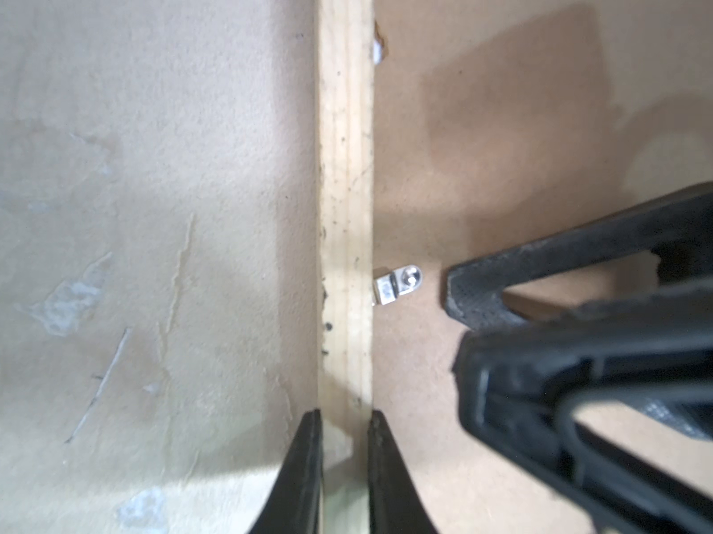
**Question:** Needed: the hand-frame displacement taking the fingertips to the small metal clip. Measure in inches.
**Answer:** right: 0.8, up: 1.4 and forward: 1.1

